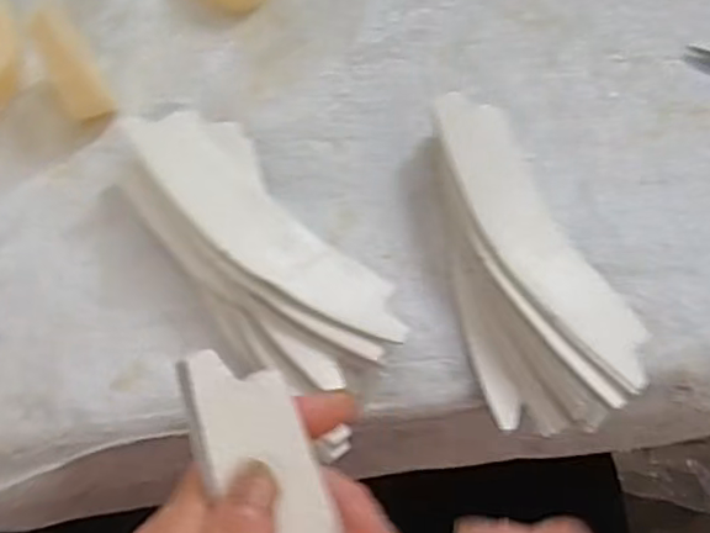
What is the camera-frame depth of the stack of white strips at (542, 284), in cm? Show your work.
Edges: (436, 98), (635, 397)
Physical size across the view ≈ 16.6 cm
Size in pixels = √((635 - 436)² + (397 - 98)²) = 359 px
Focal length ≈ 760 px
Distance = focal length × physical size / size in pixels = 760 × 16.6 / 359 = 35.1 cm
